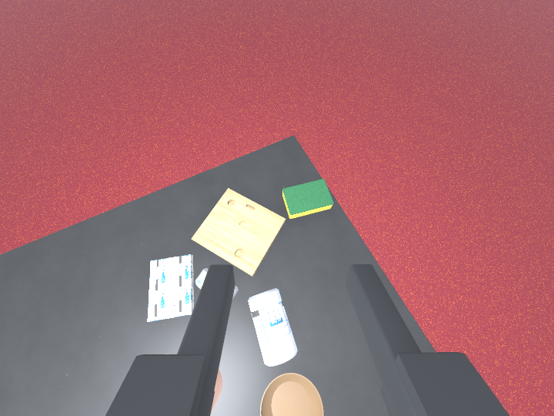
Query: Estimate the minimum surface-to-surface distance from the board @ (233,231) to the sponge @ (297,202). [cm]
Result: Roughly 1.1 centimeters
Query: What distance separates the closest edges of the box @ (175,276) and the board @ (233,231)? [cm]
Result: Roughly 2.9 centimeters
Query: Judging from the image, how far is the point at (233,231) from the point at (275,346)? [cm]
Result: Roughly 25.2 centimeters
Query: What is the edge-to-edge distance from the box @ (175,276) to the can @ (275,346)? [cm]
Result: Roughly 12.2 centimeters
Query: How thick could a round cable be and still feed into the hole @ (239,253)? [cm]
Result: Roughly 2.2 centimeters
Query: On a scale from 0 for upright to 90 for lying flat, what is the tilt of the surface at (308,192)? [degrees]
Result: Roughly 90 deg
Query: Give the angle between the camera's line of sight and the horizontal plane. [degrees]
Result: Roughly 68 deg
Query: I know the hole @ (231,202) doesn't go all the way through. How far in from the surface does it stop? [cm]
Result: Roughly 1.2 centimeters
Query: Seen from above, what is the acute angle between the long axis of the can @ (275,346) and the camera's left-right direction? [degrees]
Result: Roughly 72 deg
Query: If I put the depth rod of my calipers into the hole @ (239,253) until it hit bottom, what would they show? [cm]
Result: Roughly 1.0 centimeters
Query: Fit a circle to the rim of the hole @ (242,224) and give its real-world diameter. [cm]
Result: Roughly 1.6 centimeters
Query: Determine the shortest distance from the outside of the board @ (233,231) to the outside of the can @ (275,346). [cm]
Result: Roughly 4.1 centimeters
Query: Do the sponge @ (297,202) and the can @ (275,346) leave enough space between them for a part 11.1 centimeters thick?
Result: Yes
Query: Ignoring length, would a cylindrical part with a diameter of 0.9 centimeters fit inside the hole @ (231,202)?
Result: Yes
